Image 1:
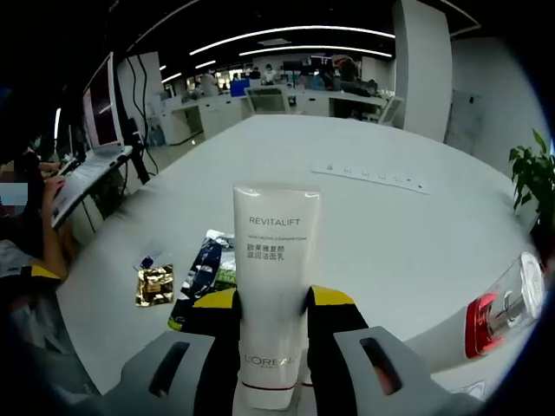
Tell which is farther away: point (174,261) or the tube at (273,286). Point (174,261)
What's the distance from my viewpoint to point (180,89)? 434 cm
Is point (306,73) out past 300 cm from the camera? Yes
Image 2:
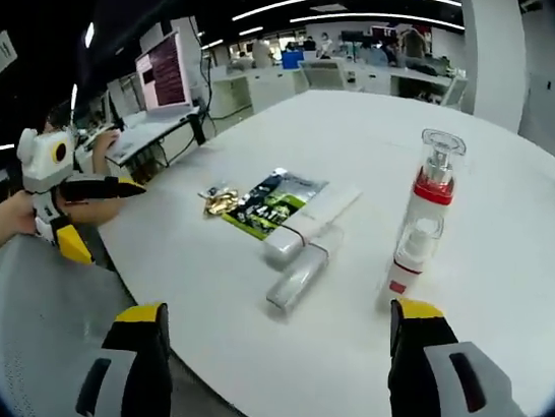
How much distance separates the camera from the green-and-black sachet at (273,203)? 36 cm
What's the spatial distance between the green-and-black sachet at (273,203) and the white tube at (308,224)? 10 cm
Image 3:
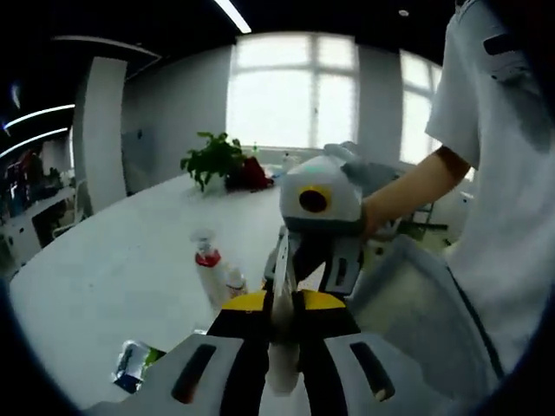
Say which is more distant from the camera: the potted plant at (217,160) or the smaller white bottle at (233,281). The potted plant
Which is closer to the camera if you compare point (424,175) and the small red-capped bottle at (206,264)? Point (424,175)
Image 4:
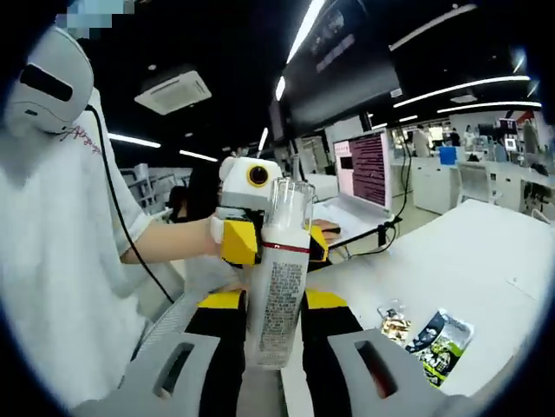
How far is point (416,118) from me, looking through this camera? 370 cm
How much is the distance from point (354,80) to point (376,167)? 25 cm
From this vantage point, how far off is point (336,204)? 68 cm
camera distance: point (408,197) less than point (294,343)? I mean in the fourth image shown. No
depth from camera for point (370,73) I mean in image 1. 430 cm
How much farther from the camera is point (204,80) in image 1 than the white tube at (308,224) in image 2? 313 cm
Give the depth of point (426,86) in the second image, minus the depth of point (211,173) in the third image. 116 cm
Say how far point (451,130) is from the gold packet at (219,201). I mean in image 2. 73 cm
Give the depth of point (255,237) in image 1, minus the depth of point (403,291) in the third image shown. -13 cm
